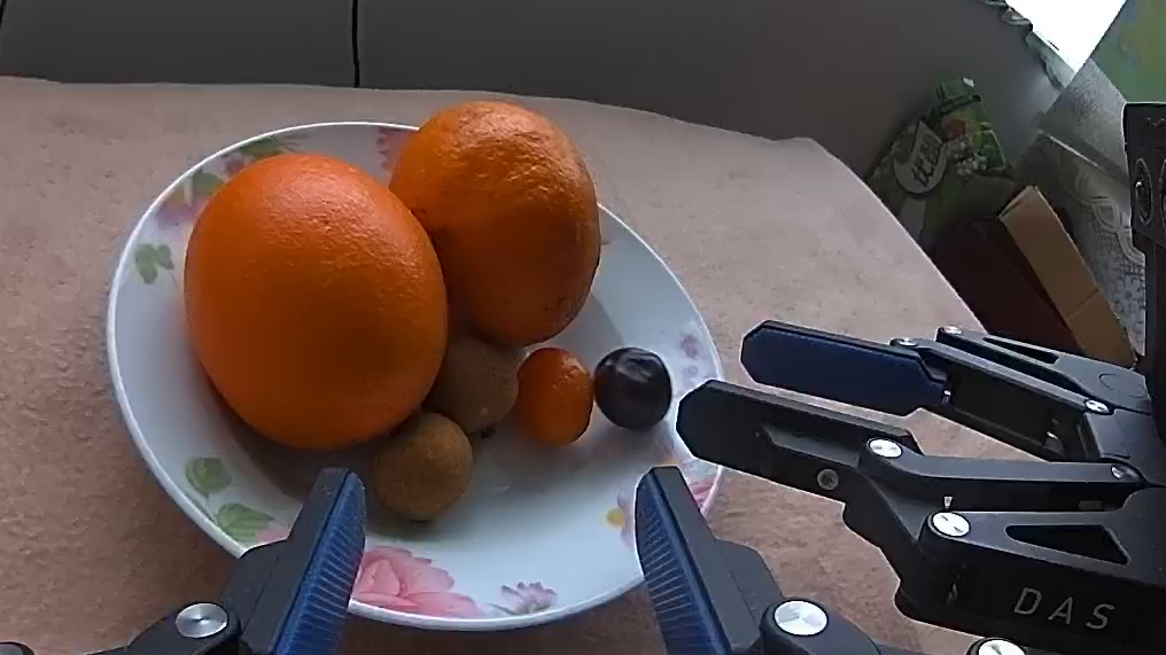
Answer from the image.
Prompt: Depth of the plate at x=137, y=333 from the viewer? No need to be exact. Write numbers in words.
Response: one hundred fifty-eight millimetres

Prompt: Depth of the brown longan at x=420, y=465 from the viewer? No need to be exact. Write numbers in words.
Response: one hundred sixty-seven millimetres

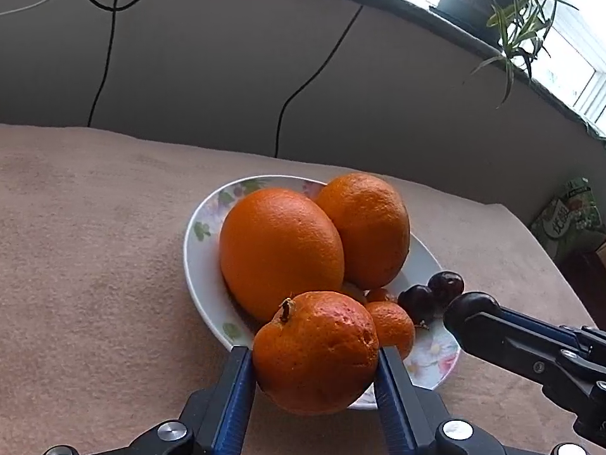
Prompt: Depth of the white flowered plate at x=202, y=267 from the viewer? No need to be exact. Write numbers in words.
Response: one hundred ninety-eight millimetres

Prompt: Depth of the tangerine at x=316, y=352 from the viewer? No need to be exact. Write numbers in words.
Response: one hundred five millimetres

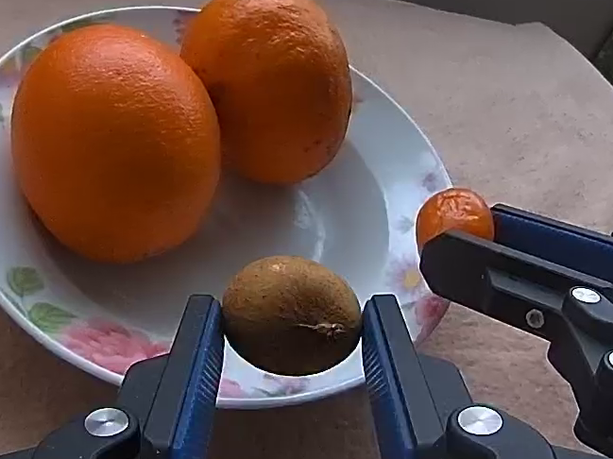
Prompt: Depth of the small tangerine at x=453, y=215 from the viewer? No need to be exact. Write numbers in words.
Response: one hundred sixty-six millimetres

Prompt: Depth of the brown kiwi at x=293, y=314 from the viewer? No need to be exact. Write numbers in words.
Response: one hundred thirteen millimetres

